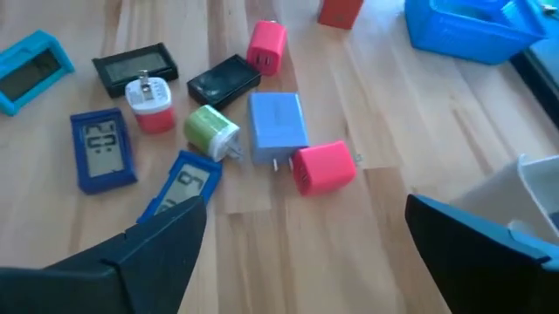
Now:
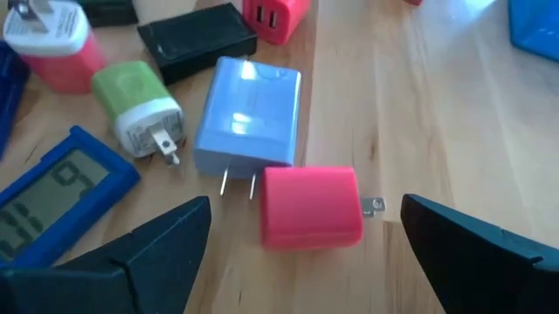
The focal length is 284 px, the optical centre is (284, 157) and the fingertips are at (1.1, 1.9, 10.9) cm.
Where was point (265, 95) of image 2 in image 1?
[281, 110]
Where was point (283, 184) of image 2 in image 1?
[310, 157]
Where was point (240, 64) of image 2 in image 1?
[263, 95]
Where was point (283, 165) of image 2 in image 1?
[305, 147]
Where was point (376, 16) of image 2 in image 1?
[325, 41]
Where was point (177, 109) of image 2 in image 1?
[238, 128]
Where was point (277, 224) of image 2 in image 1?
[314, 177]
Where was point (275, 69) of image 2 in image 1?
[282, 94]
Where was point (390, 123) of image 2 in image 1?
[352, 113]
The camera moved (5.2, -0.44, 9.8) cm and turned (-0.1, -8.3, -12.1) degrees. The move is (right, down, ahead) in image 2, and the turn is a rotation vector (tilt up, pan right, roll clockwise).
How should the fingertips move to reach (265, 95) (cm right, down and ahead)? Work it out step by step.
Same point in image 1: (281, 110)
Lens distortion: small
Without the rotation = (281, 110) rotated by (0.1, 8.3, 12.1) degrees = (332, 114)
Disparity in x = 332 - 265 = 67 px
Pixels from centre = 332 - 284 = 48 px
Depth = (focal length * move right - pixels from centre * move ahead) / disparity = (284 * 5.2 - 48 * 9.8) / 67 = (1476.8 - 470.4) / 67 = 1006.4 / 67 = 15.0 cm
Right of the camera = (x - centre x) * depth / focal length = (265 - 284) * 15.0 / 284 = -1.0 cm
Down from the camera = (y - centre y) * depth / focal length = (95 - 157) * 15.0 / 284 = -3.3 cm
From the fingertips = (right, down, depth) - fingertips = (-1.0, -3.3, 15.0) - (1.1, 1.9, 10.9) = (-2.1, -5.2, 4.1) cm
If I closed now, would that point be between the fingertips? no
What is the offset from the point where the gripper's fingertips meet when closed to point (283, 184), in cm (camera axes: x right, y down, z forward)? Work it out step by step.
Same point in image 1: (310, 157)
Lens distortion: small
Without the rotation = (310, 157) rotated by (0.1, 8.3, 12.1) degrees = (351, 166)
Disparity in x = 351 - 283 = 68 px
Pixels from centre = 351 - 284 = 67 px
Depth = (focal length * move right - pixels from centre * move ahead) / disparity = (284 * 5.2 - 67 * 9.8) / 68 = (1476.8 - 656.6) / 68 = 820.2 / 68 = 12.1 cm
Right of the camera = (x - centre x) * depth / focal length = (283 - 284) * 12.1 / 284 = 0.0 cm
Down from the camera = (y - centre y) * depth / focal length = (184 - 157) * 12.1 / 284 = 1.2 cm
From the fingertips = (right, down, depth) - fingertips = (0.0, 1.2, 12.1) - (1.1, 1.9, 10.9) = (-1.1, -0.7, 1.2) cm
If I closed now, would that point be between the fingertips? maybe
